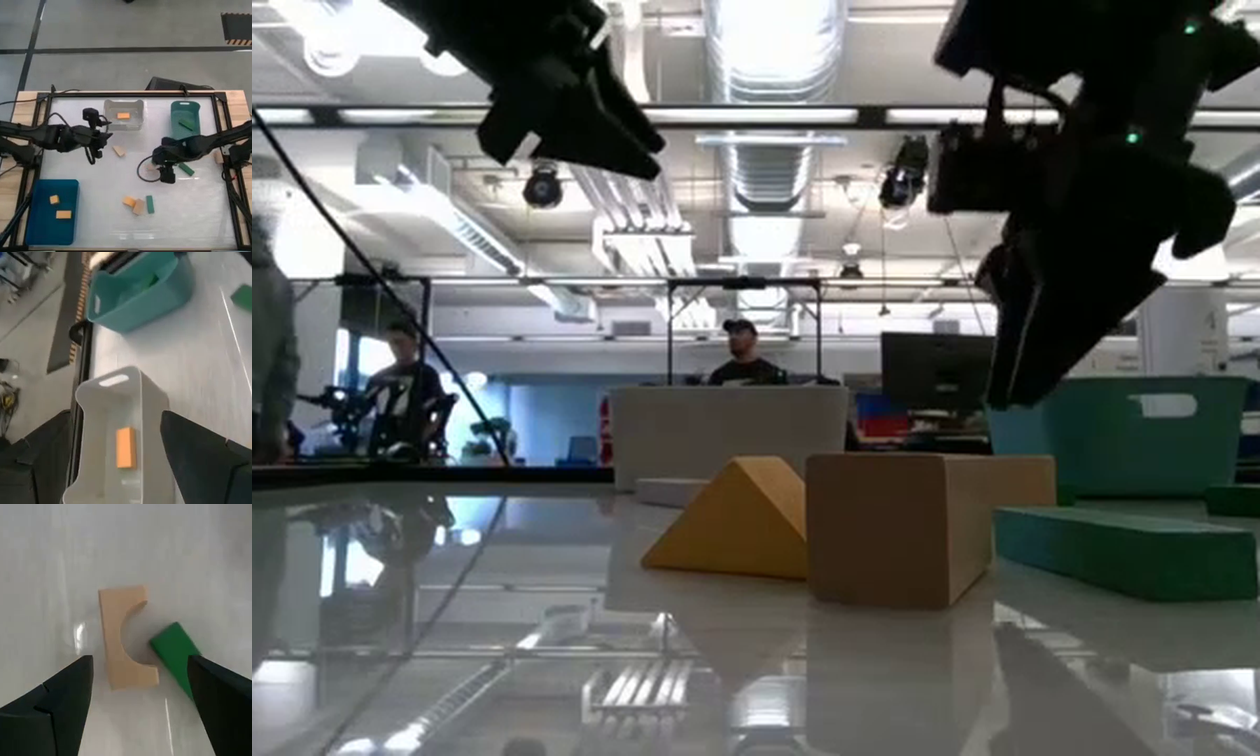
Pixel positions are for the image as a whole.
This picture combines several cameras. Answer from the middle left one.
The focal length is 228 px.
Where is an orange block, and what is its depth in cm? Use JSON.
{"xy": [124, 446], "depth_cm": 36.2}
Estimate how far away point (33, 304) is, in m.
3.740
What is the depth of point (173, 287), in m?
0.359
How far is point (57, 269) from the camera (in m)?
3.547
